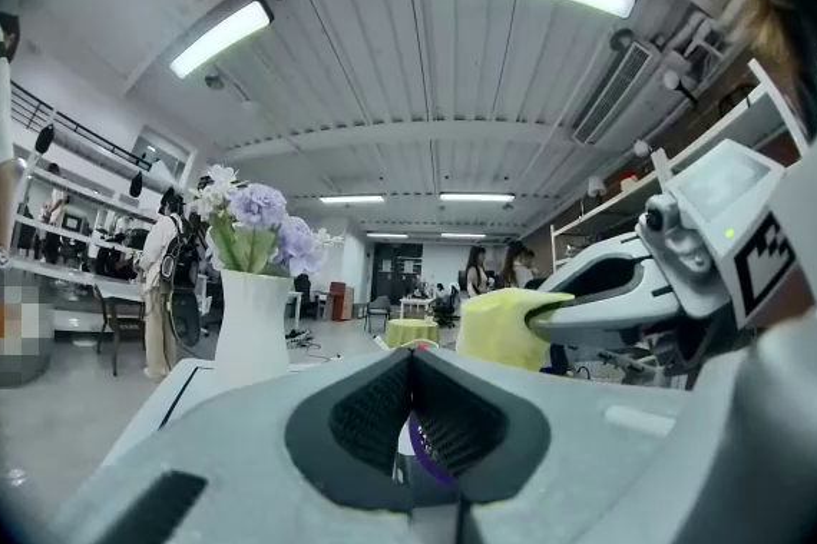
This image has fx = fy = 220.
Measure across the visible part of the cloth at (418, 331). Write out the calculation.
Physical span ≈ 51.5 cm
Edge pixels: (385, 333), (437, 330)
Apparent span = √((437 − 385)² + (333 − 330)²) = 52 px
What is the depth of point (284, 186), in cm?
413.2
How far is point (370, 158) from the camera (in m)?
3.122
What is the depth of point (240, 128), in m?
2.320
